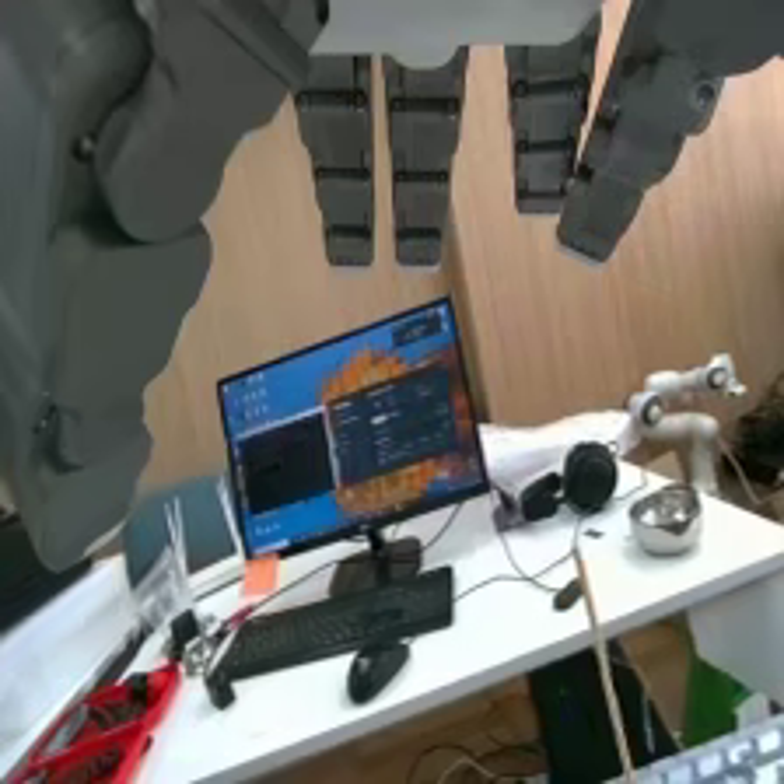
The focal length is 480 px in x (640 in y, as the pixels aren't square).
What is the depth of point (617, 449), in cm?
108.1
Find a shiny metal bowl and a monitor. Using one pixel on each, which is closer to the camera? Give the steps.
Shiny metal bowl: at (666, 519), depth: about 75.4 cm
Monitor: at (372, 428), depth: about 102.9 cm
Comparison: 75.4 < 102.9
Closer to the camera: shiny metal bowl
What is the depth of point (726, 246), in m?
2.71
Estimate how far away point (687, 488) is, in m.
0.83
